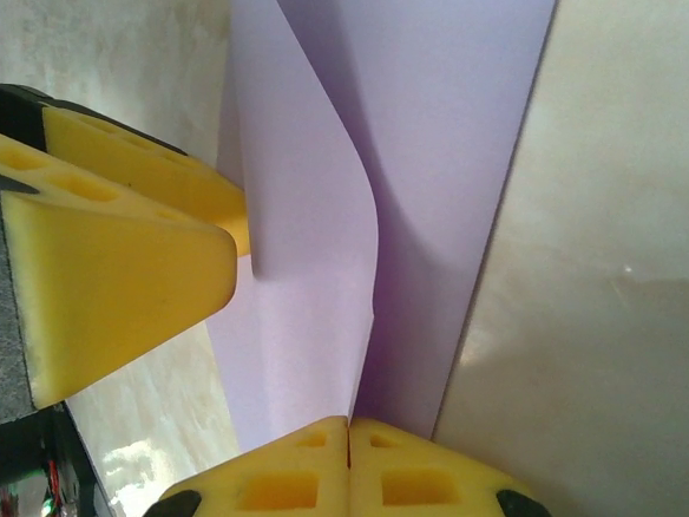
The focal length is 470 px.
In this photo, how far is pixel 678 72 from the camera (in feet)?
0.185

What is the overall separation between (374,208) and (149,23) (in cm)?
14.0

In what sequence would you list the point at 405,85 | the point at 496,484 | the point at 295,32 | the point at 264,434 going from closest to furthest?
the point at 496,484, the point at 405,85, the point at 295,32, the point at 264,434

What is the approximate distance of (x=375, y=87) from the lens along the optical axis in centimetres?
9.3

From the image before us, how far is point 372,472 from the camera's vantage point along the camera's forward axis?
69 millimetres

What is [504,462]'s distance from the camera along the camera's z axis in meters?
0.078

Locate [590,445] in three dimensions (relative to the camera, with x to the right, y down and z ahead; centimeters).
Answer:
(3.6, 2.7, 6.7)

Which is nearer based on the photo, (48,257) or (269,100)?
(48,257)

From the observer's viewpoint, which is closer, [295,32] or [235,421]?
[295,32]

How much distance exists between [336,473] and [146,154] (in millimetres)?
96

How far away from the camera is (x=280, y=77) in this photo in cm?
11.6

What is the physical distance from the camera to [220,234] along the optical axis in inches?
3.59

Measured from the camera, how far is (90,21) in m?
0.232

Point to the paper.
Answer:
(438, 120)

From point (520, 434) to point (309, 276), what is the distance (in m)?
0.058

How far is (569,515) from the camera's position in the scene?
7.0 centimetres

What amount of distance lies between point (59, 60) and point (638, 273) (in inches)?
13.12

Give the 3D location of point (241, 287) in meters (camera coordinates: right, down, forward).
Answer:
(-0.031, 0.009, 0.139)
